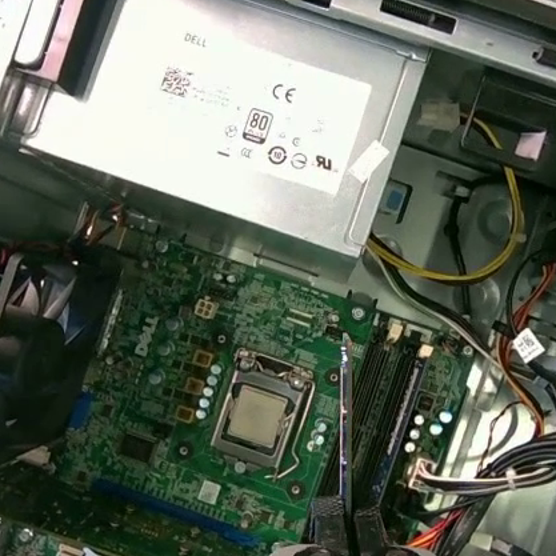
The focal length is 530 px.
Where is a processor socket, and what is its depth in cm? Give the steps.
Pixel: (268, 398)
Endpoints: (250, 463), (278, 360)
Size in pixels = √((278 − 250)² + (463 − 360)²) = 107 px
Physical size ≈ 6.6 cm
Distance from the camera = focal length × physical size ÷ size in pixels = 530 × 6.6 ÷ 107 = 32.7 cm
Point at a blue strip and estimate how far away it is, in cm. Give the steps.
Pixel: (227, 531)
Endpoints: (94, 482), (259, 543)
Size in pixels = √((259 − 94)² + (543 − 482)²) = 176 px
Physical size ≈ 11.0 cm
Distance from the camera = focal length × physical size ÷ size in pixels = 530 × 11.0 ÷ 176 = 33.1 cm
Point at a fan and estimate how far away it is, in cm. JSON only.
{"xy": [38, 322], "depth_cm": 23.1}
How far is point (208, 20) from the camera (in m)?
0.19
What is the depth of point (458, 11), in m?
0.18
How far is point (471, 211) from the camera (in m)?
0.34
